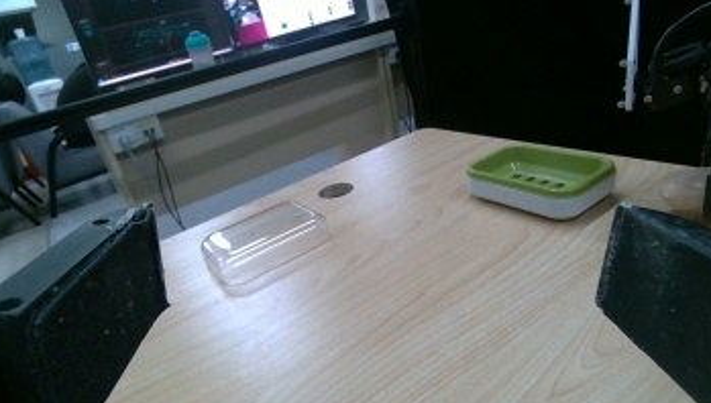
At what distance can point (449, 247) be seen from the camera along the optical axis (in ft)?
1.446

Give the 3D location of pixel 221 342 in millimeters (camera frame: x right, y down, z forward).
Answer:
(-116, 122, 372)

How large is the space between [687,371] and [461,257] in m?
0.345

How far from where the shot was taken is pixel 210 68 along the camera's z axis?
1.140m

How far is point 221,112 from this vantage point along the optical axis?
1.359 metres

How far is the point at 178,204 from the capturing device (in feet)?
4.534

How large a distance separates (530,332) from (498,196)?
196 millimetres

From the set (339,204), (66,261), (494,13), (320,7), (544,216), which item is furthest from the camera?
(320,7)

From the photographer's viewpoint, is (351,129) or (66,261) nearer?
(66,261)

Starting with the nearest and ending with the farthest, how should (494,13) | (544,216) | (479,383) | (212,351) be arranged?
(479,383) → (212,351) → (544,216) → (494,13)

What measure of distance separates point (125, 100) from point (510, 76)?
0.931 metres

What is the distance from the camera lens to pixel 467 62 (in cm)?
115.7

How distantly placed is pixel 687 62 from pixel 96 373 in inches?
16.20

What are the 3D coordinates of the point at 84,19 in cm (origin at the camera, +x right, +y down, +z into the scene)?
(-71.0, -47.9, 112.1)

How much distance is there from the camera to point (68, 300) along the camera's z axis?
0.199 ft

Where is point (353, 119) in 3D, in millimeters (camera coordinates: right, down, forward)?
(-9, -304, 1640)

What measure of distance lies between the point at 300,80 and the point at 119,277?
1.468 m

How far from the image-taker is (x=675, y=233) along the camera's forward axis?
0.080 metres

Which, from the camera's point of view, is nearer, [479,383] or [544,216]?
[479,383]

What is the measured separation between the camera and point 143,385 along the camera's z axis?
0.341m

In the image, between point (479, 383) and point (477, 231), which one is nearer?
point (479, 383)

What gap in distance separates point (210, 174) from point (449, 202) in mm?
1060

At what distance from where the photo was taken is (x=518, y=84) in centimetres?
108.9
